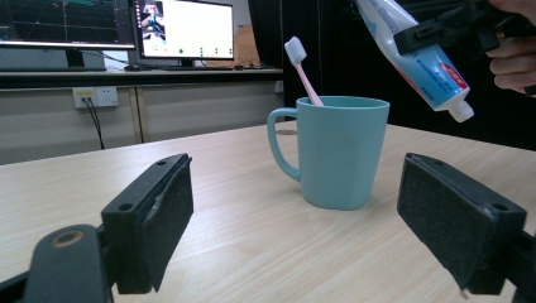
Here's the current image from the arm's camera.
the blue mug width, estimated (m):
0.107
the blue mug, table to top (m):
0.100
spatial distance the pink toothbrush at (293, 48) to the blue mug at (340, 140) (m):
0.120
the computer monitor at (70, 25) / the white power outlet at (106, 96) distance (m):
0.497
